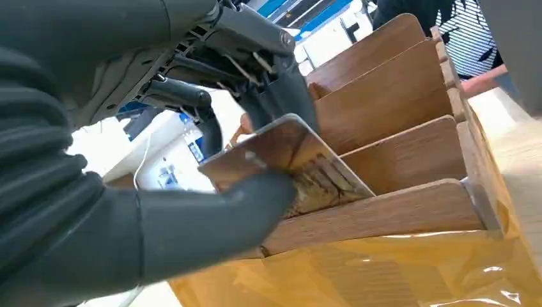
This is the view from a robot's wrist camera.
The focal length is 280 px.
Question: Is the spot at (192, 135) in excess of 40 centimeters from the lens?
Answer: yes

